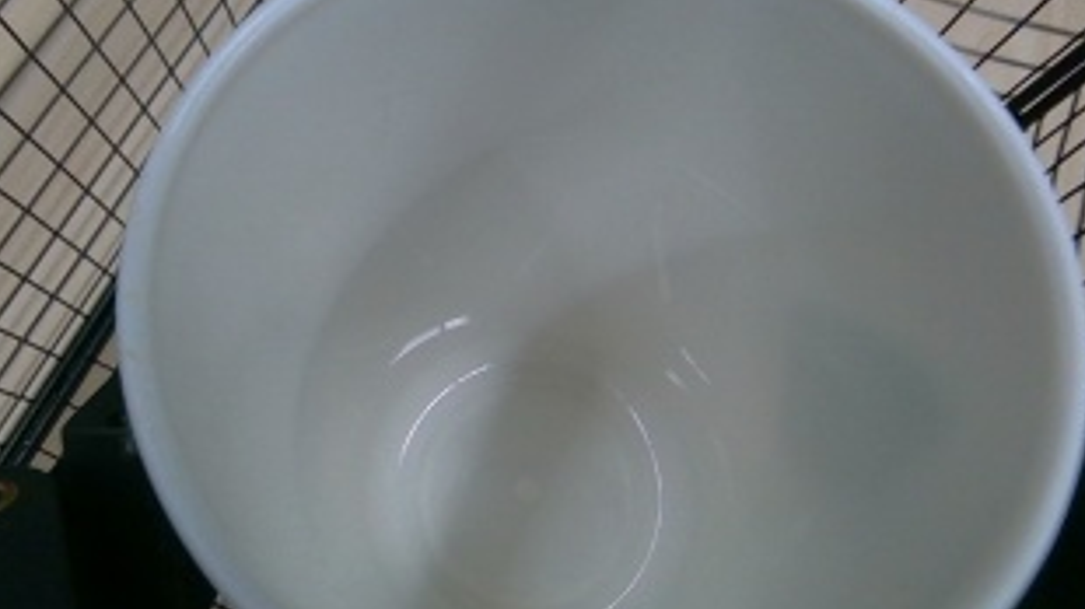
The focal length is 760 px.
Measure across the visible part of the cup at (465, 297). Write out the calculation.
Real size ≈ 8.3 cm
Edge pixels: (120, 297), (1083, 297)
Size in pixels = 1083 - 120 = 963 px
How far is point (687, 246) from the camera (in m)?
0.101
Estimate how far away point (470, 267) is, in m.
0.111
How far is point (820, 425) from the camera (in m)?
0.089
